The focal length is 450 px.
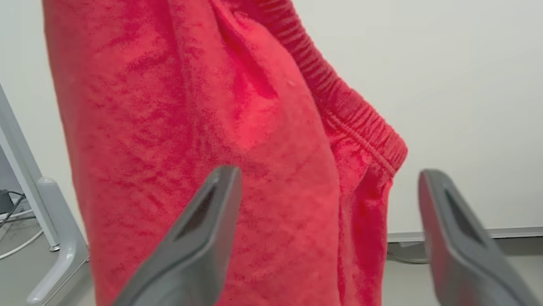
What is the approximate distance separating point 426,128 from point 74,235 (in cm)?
71.7

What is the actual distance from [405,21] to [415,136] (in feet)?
0.592

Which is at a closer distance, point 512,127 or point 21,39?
point 512,127

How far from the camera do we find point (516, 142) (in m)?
0.656

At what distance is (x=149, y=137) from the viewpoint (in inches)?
5.76

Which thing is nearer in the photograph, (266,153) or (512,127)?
(266,153)

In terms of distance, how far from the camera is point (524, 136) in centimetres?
64.9

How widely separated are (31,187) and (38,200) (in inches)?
1.09

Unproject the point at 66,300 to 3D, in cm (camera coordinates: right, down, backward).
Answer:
(-40.9, 29.7, -95.0)

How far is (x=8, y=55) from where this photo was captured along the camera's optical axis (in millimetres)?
802

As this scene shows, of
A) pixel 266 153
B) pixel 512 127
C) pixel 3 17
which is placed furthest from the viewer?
pixel 3 17

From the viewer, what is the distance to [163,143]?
0.478 feet

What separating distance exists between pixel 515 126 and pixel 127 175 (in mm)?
652

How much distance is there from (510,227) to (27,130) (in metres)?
0.883

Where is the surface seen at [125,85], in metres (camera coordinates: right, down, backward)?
(-0.045, -0.021, -0.148)

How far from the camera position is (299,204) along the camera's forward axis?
0.473ft

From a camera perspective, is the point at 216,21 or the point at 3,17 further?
the point at 3,17

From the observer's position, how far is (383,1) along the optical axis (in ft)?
2.009

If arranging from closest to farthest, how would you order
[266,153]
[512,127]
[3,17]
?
[266,153], [512,127], [3,17]

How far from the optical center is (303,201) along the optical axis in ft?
0.475

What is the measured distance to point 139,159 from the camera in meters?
0.147

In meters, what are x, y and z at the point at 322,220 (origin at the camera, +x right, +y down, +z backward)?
(0.017, 0.022, -0.147)

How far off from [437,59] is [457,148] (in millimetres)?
151
